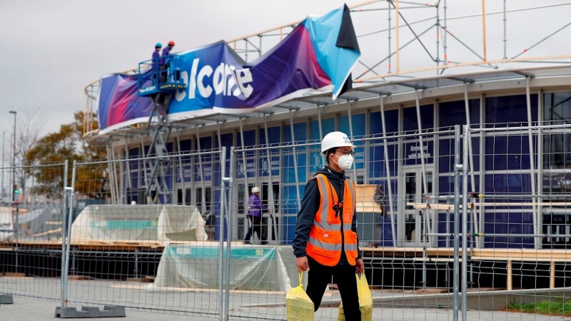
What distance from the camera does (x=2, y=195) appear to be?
50.3ft

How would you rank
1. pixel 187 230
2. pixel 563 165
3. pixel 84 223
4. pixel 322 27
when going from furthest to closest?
1. pixel 322 27
2. pixel 563 165
3. pixel 84 223
4. pixel 187 230

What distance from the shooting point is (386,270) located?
14.1 meters

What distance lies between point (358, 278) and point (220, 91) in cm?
1802

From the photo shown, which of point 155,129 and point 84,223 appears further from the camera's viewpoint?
point 155,129

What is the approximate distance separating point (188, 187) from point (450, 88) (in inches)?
399

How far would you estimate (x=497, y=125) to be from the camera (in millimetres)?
20891

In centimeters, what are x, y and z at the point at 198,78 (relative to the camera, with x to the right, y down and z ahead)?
(-268, -253, 2631)

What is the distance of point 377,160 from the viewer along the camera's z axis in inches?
415

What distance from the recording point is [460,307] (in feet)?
40.7

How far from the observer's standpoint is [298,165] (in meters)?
11.0

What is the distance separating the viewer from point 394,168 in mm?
10180

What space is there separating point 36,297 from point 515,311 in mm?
7538

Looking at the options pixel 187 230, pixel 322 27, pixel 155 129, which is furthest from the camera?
pixel 155 129

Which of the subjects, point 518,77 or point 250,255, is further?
point 518,77

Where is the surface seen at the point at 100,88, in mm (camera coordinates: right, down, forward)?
(-6849, -2663, 31609)

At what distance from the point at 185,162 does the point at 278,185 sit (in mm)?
5839

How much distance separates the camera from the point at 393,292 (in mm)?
11250

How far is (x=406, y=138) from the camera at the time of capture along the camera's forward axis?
20078mm

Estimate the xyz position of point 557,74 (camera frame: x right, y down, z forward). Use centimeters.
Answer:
(616, -195, 1931)

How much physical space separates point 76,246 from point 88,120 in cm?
1947

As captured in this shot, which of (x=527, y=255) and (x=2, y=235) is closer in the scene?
(x=527, y=255)

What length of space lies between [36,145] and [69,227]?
60.0 meters
